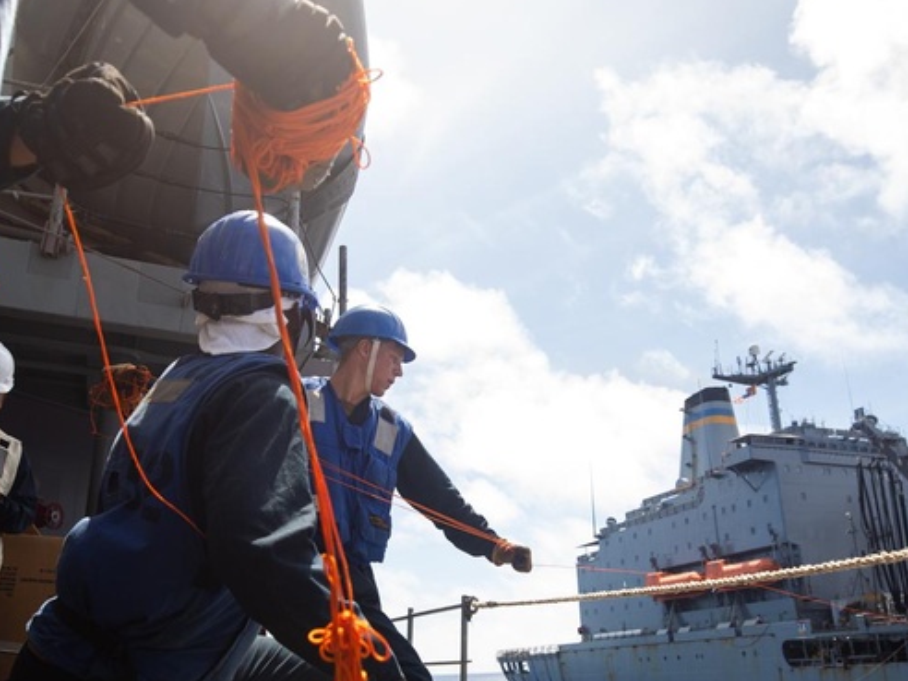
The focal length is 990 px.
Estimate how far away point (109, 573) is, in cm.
130.6
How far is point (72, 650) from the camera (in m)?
1.305
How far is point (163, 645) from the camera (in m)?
1.299
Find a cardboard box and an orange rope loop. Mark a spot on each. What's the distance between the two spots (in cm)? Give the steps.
Cardboard box: pixel (6, 650), depth: about 318.0 cm
Orange rope loop: pixel (299, 131), depth: about 108.0 cm
Offset in the image plane: about 163.6 cm
Depth offset = 318.0 - 108.0 = 210.0 cm
Total distance = sqrt(offset in the image plane^2 + depth offset^2) = sqrt(163.6^2 + 210.0^2) = 266.2 cm
